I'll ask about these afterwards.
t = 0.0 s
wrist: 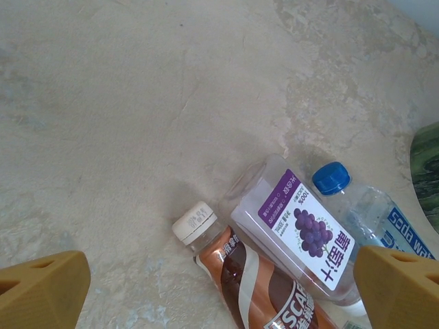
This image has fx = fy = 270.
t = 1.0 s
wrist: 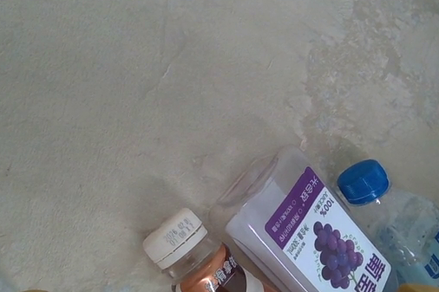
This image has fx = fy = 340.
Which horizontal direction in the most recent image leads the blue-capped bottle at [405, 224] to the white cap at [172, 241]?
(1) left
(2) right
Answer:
(1) left
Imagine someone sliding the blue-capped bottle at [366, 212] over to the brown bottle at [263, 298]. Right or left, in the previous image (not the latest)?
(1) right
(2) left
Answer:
(2) left
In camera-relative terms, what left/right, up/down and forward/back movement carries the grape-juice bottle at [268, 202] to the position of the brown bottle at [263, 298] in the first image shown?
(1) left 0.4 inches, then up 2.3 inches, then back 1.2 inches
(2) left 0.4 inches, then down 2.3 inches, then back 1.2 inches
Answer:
(2) left 0.4 inches, then down 2.3 inches, then back 1.2 inches
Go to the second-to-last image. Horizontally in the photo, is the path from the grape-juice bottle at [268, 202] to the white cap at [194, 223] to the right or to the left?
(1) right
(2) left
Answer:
(2) left
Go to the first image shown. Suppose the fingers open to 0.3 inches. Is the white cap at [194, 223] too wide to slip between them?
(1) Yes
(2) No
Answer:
(1) Yes
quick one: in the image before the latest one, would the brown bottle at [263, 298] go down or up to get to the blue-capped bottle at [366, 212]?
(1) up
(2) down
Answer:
(1) up
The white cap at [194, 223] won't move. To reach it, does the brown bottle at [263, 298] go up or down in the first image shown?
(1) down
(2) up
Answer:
(2) up
